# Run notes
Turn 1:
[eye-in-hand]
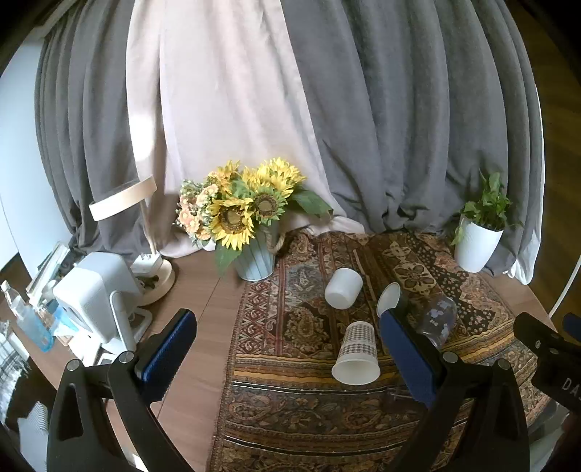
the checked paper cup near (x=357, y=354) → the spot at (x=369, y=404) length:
9.4 cm
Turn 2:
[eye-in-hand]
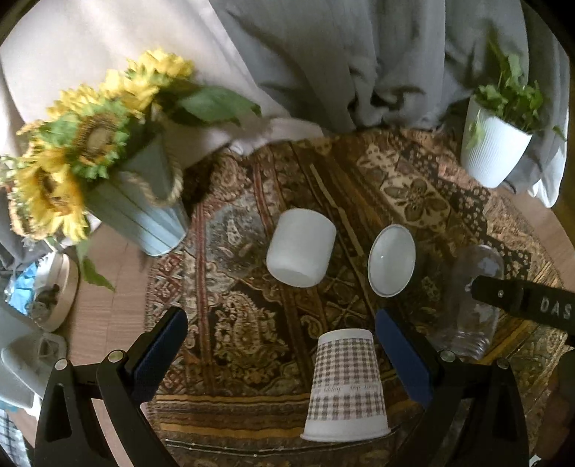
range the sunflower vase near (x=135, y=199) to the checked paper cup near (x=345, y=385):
27.7 cm
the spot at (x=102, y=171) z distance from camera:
12.7 cm
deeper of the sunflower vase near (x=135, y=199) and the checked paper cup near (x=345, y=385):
The sunflower vase
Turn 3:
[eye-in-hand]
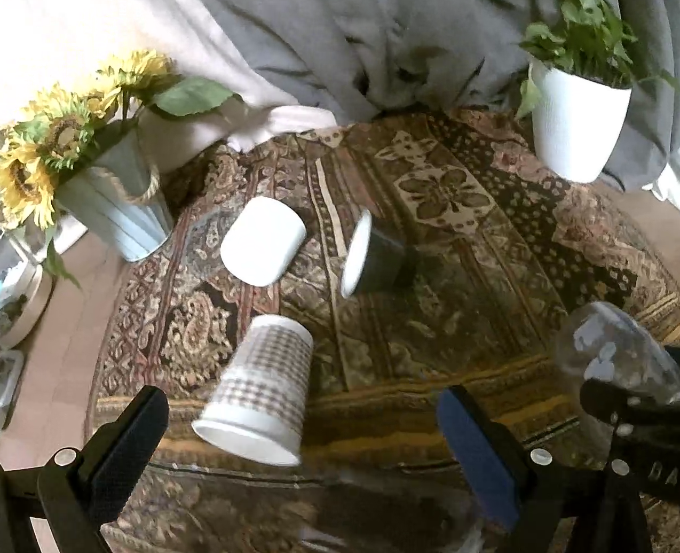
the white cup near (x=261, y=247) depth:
28.5 cm
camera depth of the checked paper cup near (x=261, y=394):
18.3 cm
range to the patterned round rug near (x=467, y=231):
32.0 cm
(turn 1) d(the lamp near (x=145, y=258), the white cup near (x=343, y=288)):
53.5 cm
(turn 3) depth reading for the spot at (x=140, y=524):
17.6 cm
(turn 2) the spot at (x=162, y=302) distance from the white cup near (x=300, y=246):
20.0 cm
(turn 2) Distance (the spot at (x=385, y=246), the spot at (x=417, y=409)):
18.2 cm
